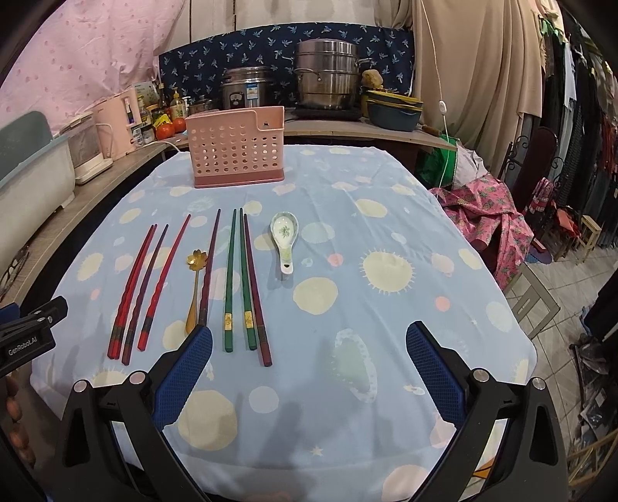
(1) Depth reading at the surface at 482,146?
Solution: It's roughly 101.0 cm from the lens.
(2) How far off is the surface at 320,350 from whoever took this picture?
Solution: The camera is 20.4 cm from the surface at 320,350.
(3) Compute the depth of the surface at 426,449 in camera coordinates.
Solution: About 13.0 cm.
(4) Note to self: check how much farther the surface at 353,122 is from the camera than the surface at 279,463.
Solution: About 72.6 cm further away.
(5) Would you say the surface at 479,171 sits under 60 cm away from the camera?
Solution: No.
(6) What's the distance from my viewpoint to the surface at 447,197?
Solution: That's 87.5 cm.
